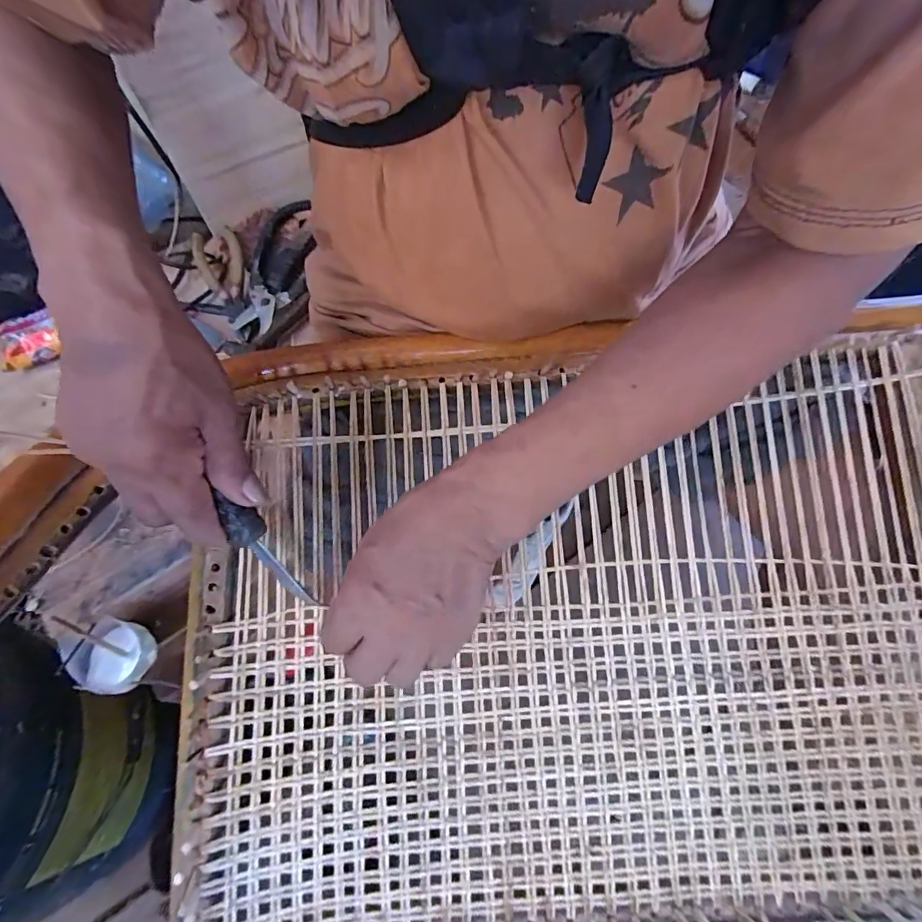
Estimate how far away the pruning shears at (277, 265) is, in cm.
53.8
